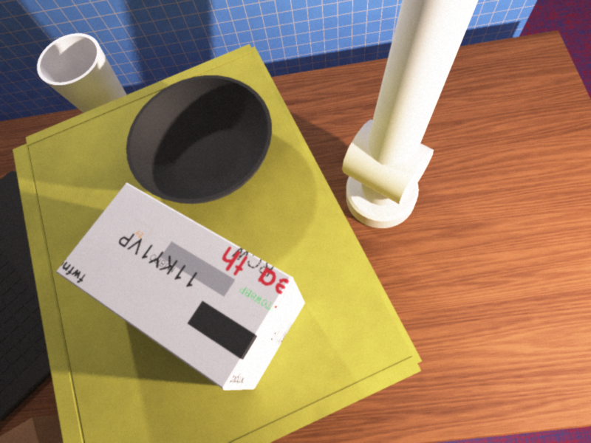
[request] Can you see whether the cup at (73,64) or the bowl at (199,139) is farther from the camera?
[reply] the cup
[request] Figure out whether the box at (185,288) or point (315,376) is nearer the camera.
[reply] the box at (185,288)
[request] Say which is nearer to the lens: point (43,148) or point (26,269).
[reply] point (43,148)
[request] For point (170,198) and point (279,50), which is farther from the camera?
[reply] point (279,50)
